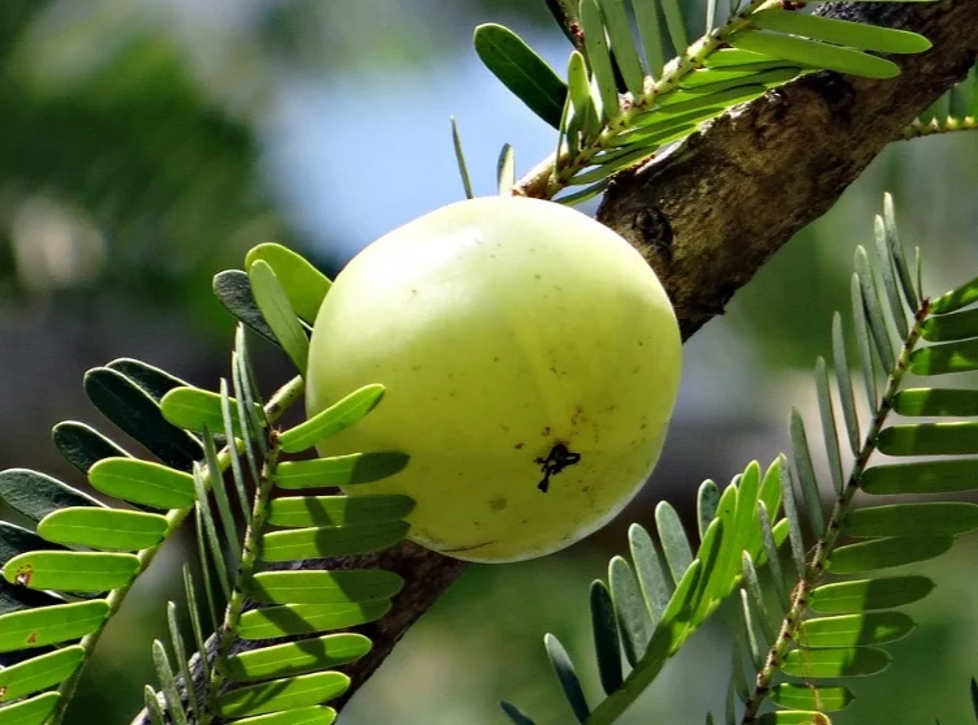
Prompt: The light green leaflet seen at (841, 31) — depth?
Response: That's 13.1 cm.

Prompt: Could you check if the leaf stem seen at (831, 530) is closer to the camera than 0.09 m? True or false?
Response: false

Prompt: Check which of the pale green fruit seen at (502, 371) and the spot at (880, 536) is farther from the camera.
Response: The spot at (880, 536) is further.

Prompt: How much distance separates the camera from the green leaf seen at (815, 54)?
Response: Roughly 13.3 cm.

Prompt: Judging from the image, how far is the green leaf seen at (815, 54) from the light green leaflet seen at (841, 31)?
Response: Close to 0.3 cm.

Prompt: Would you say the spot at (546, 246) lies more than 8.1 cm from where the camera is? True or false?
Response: true

